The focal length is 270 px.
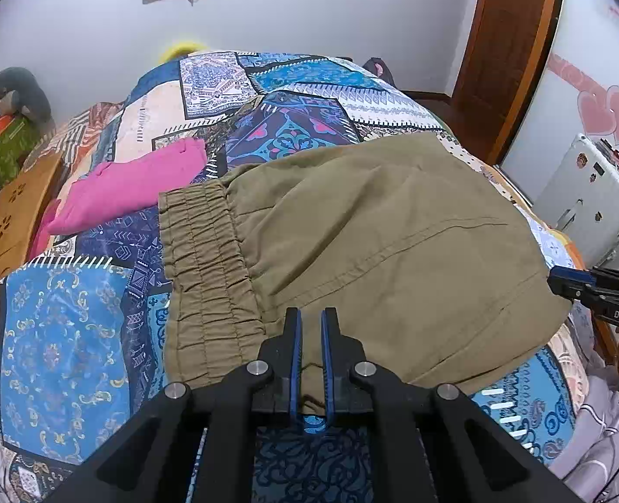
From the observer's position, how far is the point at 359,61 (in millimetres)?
1479

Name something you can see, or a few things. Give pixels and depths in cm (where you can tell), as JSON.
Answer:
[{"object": "wooden board", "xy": [11, 226]}, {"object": "folded pink garment", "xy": [132, 186], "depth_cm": 29.5}, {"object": "patchwork bedspread", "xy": [64, 330]}, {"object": "white appliance", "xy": [589, 200]}, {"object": "elastic waistband", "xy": [207, 274], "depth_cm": 13.6}]

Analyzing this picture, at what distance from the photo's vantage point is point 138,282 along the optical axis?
0.673 feet

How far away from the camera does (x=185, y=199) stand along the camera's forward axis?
17.6cm

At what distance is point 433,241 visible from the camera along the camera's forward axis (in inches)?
5.72

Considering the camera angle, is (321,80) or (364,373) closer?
(364,373)

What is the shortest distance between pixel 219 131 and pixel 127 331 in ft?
1.18

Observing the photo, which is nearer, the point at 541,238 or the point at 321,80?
the point at 541,238

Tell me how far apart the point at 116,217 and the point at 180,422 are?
1.065ft

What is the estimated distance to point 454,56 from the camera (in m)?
1.59

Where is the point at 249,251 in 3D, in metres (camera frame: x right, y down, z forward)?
(-0.032, 0.000, 0.142)

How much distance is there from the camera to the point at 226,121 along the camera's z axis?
0.44 m

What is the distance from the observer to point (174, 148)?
366mm

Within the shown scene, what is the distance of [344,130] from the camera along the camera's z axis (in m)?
0.37

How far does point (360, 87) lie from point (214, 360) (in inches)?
20.62

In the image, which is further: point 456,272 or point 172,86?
point 172,86

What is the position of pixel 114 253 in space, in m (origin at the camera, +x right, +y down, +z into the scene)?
(-0.201, 0.003, 0.222)

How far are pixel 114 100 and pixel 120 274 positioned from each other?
59.33 inches
